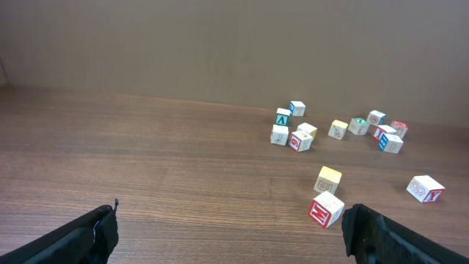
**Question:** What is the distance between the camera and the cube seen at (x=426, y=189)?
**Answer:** Approx. 36.5 centimetres.

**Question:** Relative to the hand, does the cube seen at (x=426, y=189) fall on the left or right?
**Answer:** Right.

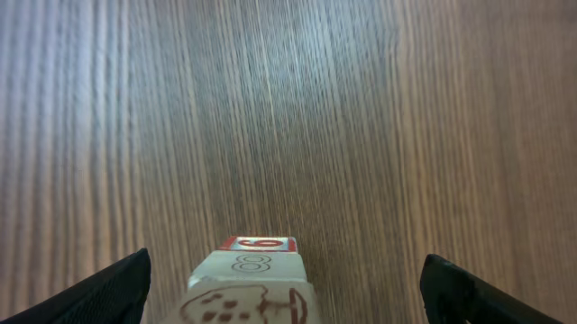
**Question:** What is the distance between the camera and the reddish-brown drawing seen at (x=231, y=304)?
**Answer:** Approx. 5.9 centimetres.

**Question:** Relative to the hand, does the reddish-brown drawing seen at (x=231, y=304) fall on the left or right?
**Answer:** Left.

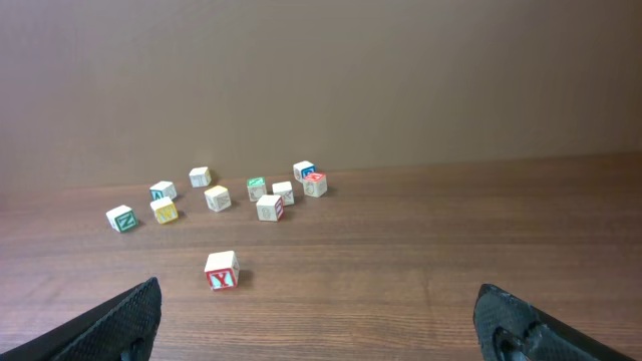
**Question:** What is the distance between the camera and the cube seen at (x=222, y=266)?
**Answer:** Approx. 36.7 centimetres.

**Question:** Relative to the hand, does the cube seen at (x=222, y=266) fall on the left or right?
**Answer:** Left.

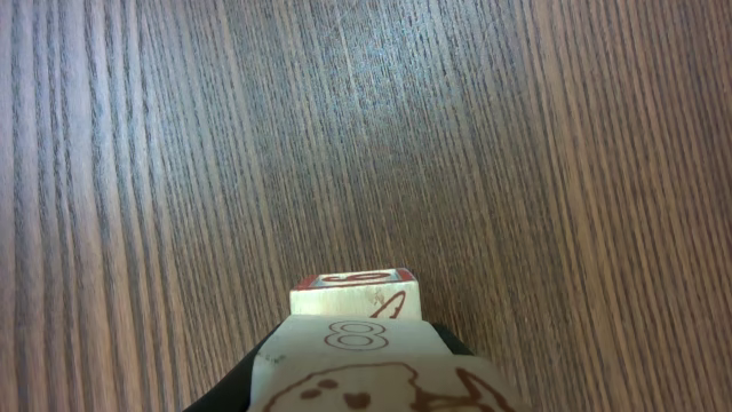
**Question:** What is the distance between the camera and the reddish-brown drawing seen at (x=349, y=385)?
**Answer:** Approx. 5.3 centimetres.

